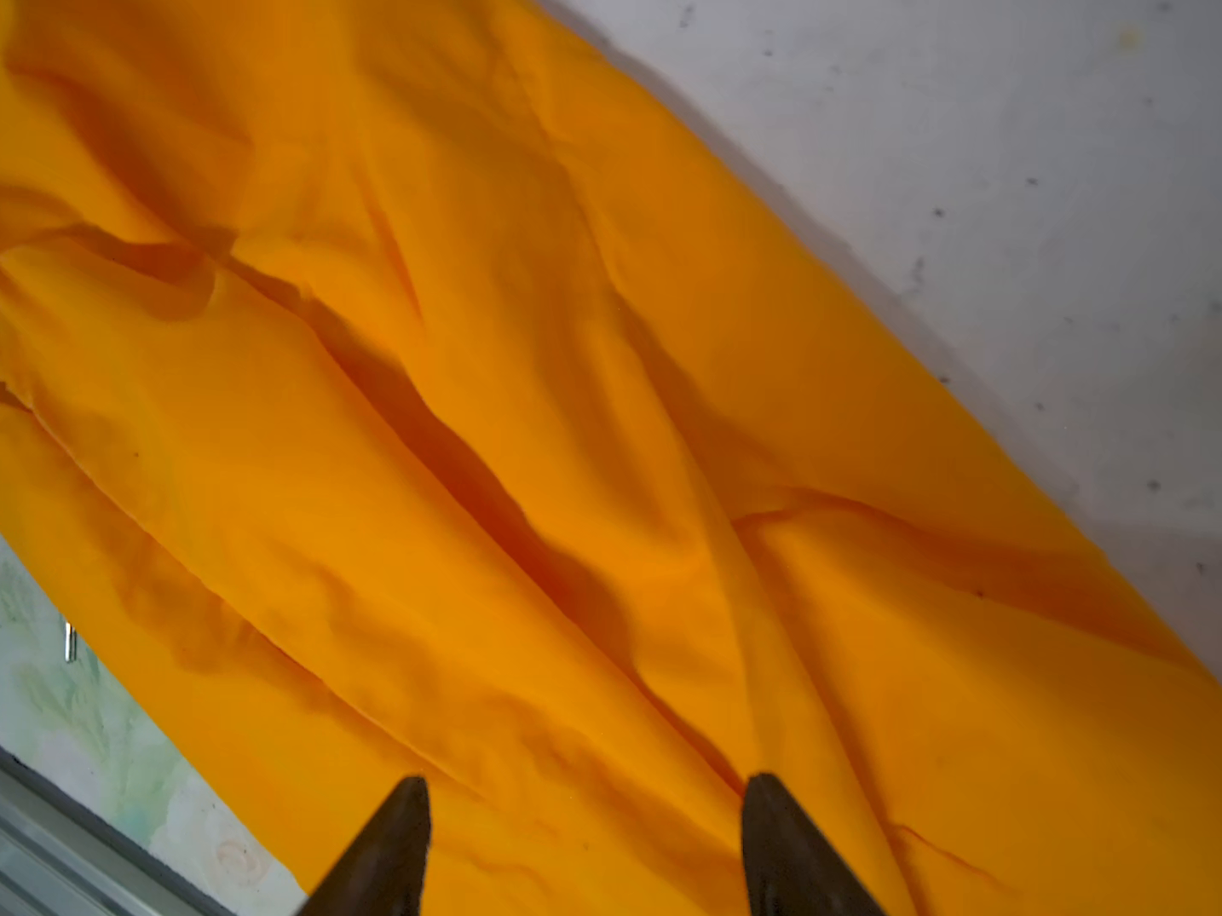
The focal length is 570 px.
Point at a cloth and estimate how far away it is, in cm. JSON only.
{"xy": [474, 476], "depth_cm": 17.2}
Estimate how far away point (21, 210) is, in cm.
17.2
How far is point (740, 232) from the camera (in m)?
0.164
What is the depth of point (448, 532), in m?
0.159
